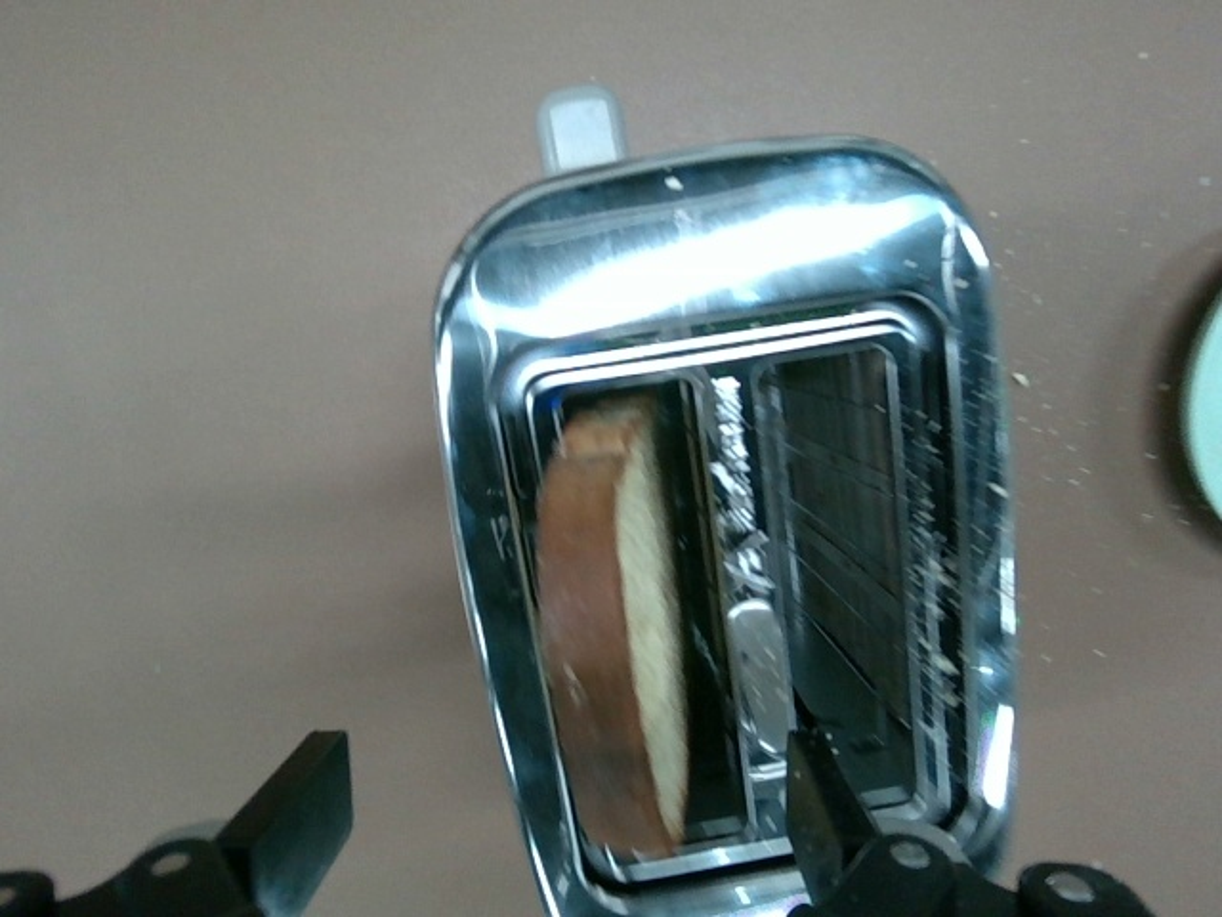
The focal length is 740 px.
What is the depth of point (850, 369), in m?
0.203
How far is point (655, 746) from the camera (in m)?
0.165
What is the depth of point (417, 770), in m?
0.402
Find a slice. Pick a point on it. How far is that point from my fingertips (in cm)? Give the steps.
Where the fingertips would meet: pixel (570, 746), depth ≈ 16.4 cm
Slice: pixel (608, 597), depth ≈ 15.3 cm
Ahead = object depth - fingertip depth = 15.3 - 16.4 = -1.1 cm
Right of the fingertips ≈ 0.8 cm
Down from the fingertips ≈ -3.5 cm
Distance = √(ahead² + right² + down²) = √((-1.1)² + 0.8² + (-3.5)²) = 3.8 cm
